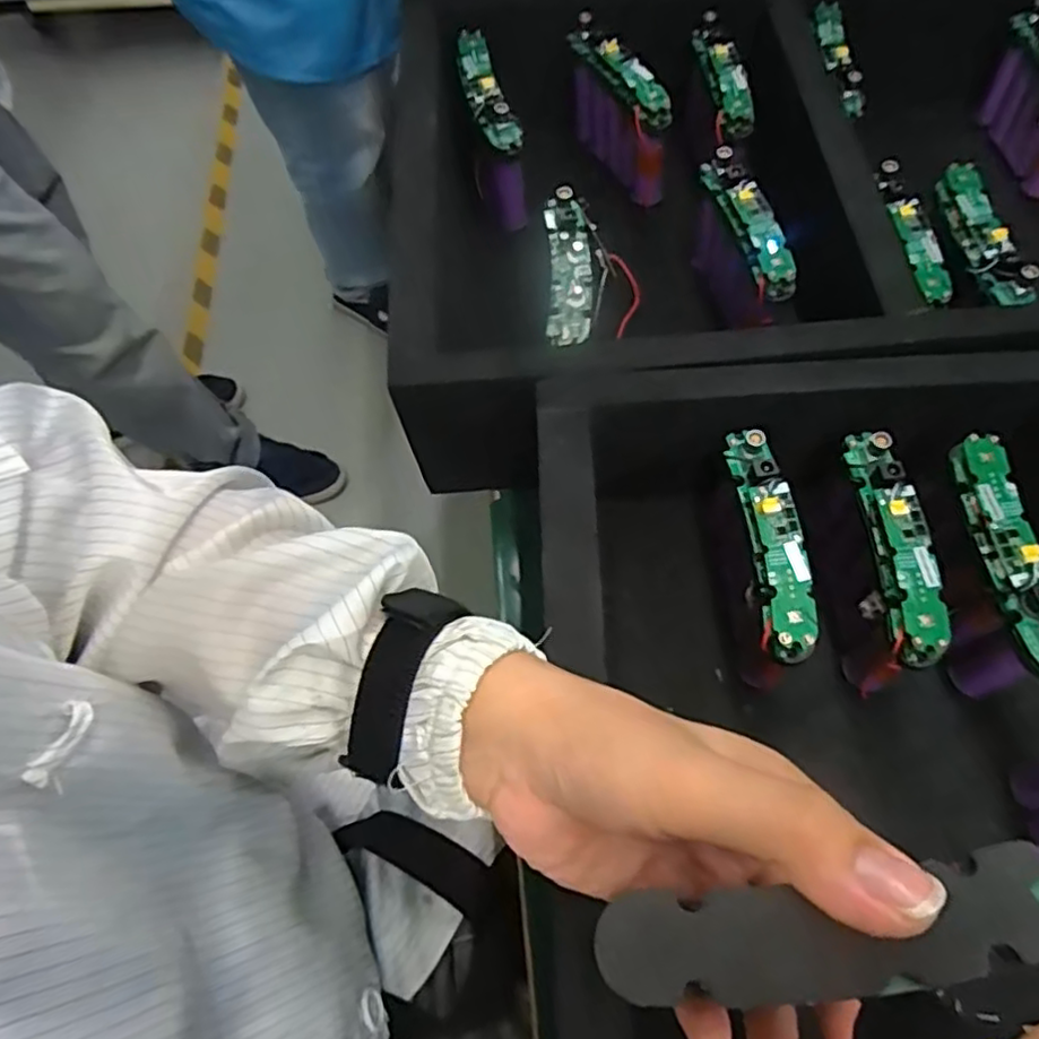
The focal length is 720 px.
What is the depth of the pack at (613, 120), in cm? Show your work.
Opposite edges: (581, 12), (653, 205)
Actual size ≈ 15.4 cm
Apparent size = √((653 - 581)² + (205 - 12)²) = 206 px
Distance = focal length × actual size / apparent size = 720 × 15.4 / 206 = 53.8 cm
